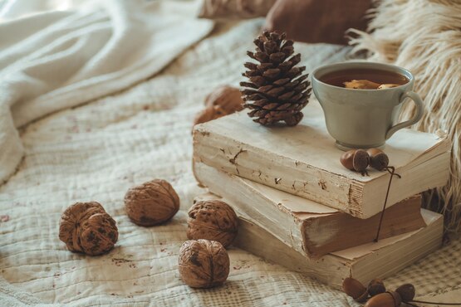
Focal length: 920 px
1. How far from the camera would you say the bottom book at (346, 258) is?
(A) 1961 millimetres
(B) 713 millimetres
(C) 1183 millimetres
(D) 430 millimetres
B
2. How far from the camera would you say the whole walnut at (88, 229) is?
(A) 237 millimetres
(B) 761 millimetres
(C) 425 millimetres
B
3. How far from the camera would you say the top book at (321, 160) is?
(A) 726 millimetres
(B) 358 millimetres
A
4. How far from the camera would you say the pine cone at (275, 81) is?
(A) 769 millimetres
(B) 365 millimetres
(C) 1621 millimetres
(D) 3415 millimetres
A
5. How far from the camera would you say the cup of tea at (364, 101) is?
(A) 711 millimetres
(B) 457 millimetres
A
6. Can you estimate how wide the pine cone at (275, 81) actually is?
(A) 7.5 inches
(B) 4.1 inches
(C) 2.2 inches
C
